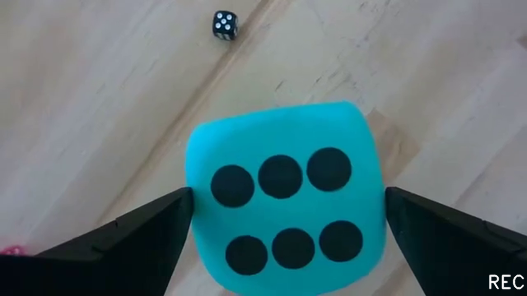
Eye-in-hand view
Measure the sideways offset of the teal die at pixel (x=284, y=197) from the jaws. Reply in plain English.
It comes to 0.3 cm to the left.
